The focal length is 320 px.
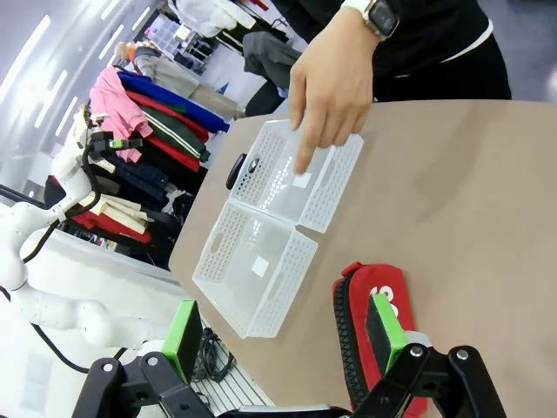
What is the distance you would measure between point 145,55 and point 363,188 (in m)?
3.04

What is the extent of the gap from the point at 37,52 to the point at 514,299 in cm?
493.8

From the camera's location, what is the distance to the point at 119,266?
2056 millimetres

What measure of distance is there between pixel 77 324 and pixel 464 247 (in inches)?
40.96

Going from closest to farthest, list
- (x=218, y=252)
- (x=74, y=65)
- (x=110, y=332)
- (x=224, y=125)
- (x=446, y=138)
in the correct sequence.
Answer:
1. (x=446, y=138)
2. (x=218, y=252)
3. (x=110, y=332)
4. (x=224, y=125)
5. (x=74, y=65)

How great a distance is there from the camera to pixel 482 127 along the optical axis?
0.39 metres

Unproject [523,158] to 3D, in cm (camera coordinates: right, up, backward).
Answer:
(32.1, 7.3, -32.2)

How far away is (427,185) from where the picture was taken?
0.43 metres

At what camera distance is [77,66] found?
12.053ft

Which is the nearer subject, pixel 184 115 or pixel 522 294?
pixel 522 294

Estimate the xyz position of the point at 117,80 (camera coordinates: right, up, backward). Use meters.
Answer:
(-0.981, 0.816, -1.628)

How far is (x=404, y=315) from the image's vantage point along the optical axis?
0.37 m

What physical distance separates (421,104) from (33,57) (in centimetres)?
466.4

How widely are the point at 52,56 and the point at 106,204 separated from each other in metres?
3.24

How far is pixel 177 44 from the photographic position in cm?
441.6

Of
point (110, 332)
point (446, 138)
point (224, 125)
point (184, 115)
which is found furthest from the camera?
point (224, 125)

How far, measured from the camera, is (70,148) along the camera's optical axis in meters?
0.84

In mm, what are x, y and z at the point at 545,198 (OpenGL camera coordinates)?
(323, 19, -285)

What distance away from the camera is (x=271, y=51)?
5.920 feet

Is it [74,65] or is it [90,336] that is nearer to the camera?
[90,336]

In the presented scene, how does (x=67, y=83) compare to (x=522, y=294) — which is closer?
(x=522, y=294)

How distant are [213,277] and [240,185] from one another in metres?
0.23

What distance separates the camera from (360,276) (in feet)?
1.22
